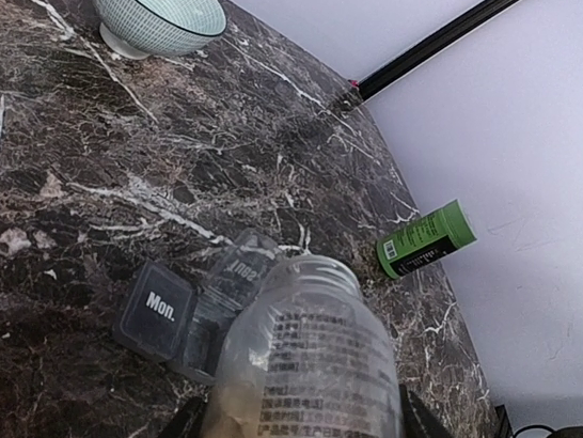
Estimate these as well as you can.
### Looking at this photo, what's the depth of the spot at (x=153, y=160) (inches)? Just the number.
8.4

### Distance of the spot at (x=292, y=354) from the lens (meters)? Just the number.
0.077

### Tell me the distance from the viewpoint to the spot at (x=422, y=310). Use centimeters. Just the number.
43.2

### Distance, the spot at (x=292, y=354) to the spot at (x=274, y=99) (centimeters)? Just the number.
35.3

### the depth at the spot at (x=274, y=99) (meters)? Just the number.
0.390

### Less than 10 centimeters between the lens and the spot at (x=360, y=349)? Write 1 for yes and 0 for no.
1

